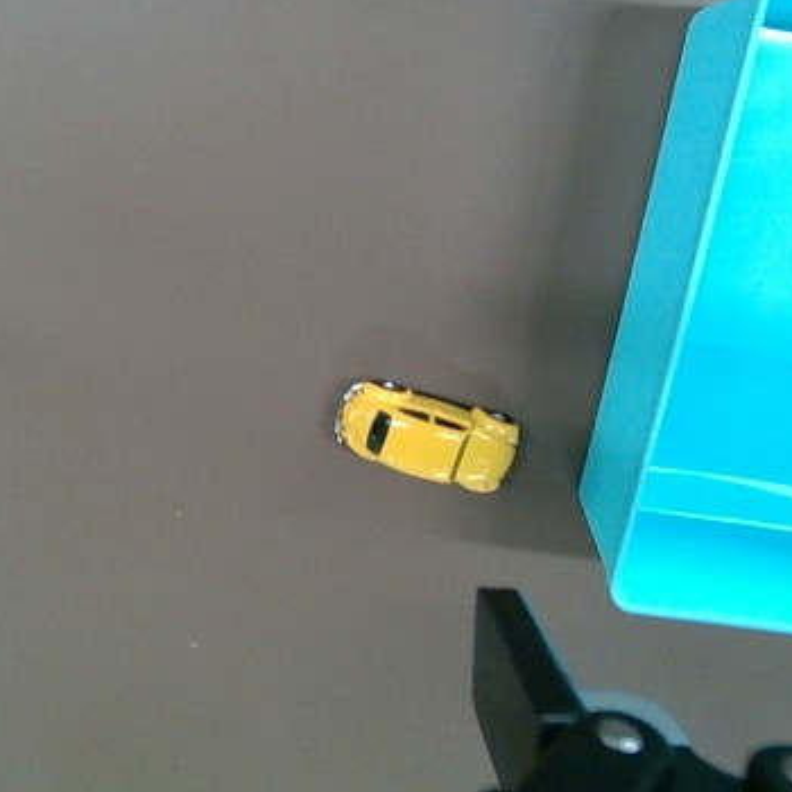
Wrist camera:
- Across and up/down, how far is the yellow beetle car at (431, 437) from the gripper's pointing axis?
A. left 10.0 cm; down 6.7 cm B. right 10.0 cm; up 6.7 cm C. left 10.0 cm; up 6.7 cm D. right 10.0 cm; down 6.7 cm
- D. right 10.0 cm; down 6.7 cm
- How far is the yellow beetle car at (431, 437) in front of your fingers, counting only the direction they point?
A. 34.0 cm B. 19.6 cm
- A. 34.0 cm
